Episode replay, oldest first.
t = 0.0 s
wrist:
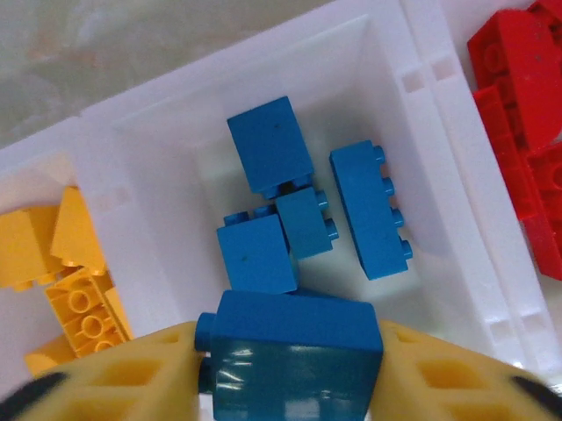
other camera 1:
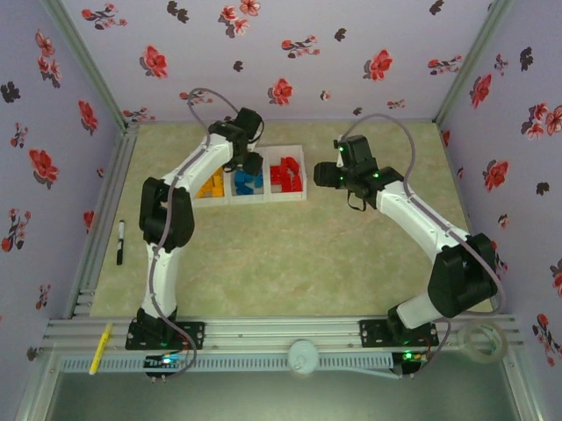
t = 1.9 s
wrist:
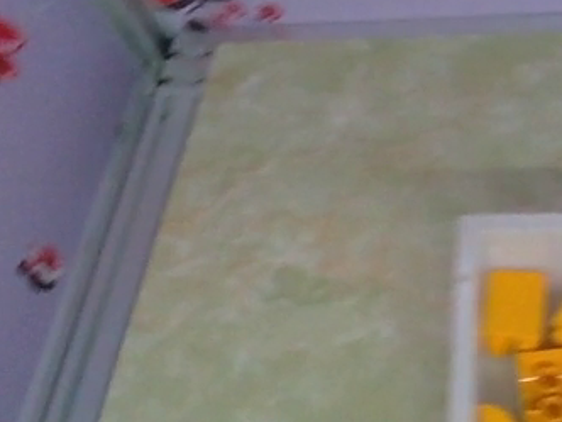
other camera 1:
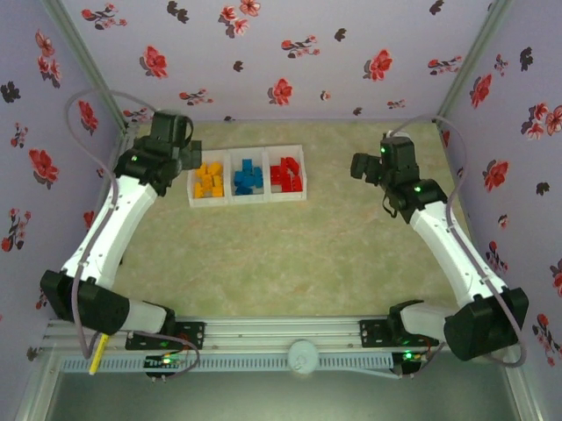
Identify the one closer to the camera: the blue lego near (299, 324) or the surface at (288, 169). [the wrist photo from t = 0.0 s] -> blue lego near (299, 324)
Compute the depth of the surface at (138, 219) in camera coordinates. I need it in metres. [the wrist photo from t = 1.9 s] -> 0.531
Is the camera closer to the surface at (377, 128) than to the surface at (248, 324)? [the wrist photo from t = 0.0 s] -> no
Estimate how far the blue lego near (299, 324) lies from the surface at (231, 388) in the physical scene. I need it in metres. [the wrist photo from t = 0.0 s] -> 0.022
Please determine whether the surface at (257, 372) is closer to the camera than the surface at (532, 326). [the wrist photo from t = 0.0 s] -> yes
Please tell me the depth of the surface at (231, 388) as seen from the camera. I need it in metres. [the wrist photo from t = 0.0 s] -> 0.080
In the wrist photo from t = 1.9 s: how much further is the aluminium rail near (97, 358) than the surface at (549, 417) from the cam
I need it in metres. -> 0.144
